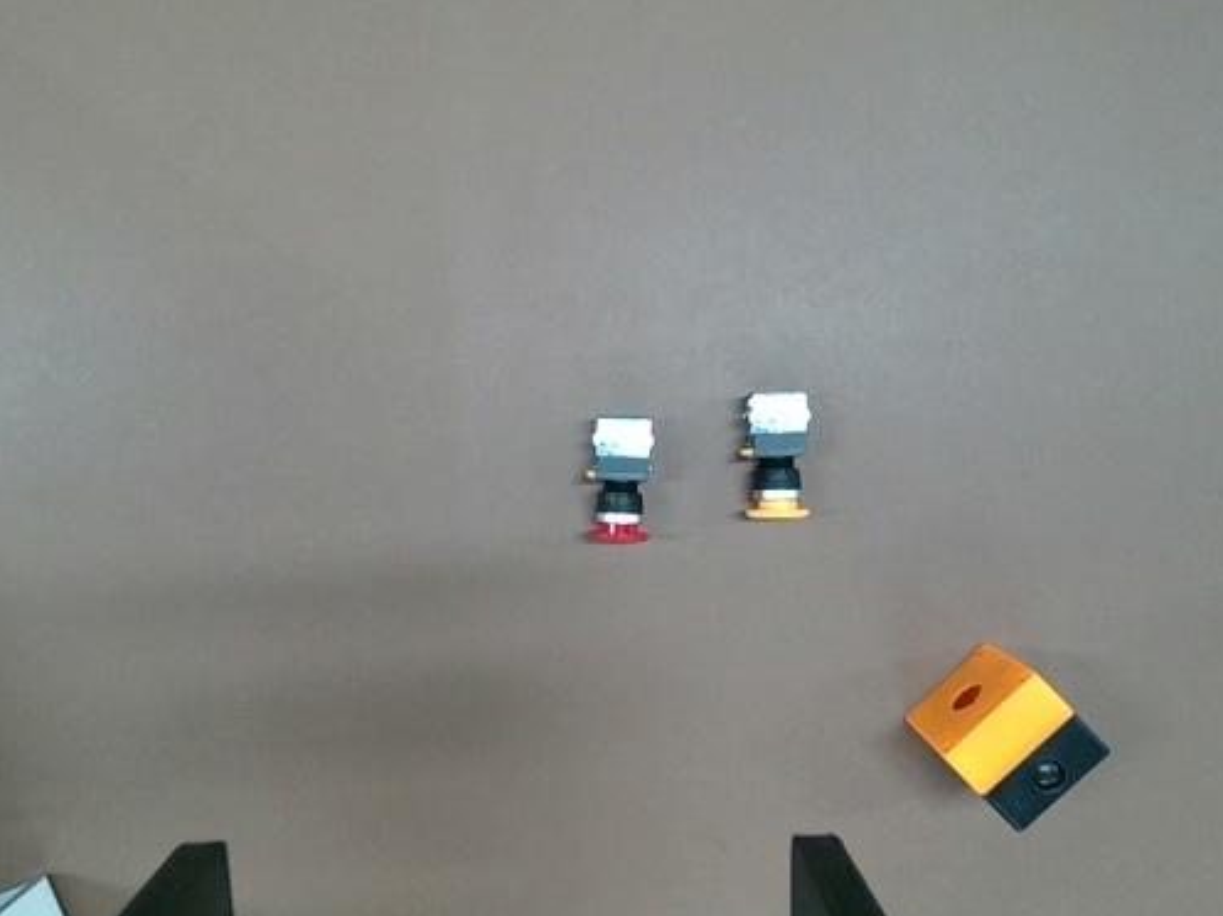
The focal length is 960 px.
In the real world, how wide is the orange block at column 992, row 712? Reply in plain English.
The orange block at column 992, row 712 has a width of 0.069 m.
the depth at the orange block at column 992, row 712? Reply in plain English.
The picture puts the orange block at column 992, row 712 at a depth of 0.538 m.
